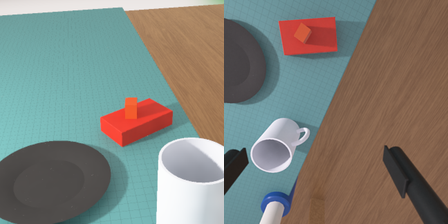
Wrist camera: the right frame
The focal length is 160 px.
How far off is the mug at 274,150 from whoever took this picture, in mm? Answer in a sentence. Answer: The mug at 274,150 lies at roughly 401 mm from the camera.
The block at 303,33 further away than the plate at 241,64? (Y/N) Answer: N
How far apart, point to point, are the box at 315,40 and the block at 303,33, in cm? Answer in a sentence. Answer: The distance of the box at 315,40 from the block at 303,33 is about 3.7 cm.
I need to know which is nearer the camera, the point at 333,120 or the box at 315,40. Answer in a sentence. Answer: Weighing the point at 333,120 against the box at 315,40 for camera distance, the nearer is the box at 315,40.
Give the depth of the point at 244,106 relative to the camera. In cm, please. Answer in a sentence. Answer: The point at 244,106 has a depth from the camera of 39.9 cm.
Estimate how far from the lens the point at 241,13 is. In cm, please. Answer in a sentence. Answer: The point at 241,13 appears at a camera distance of 33.7 cm.
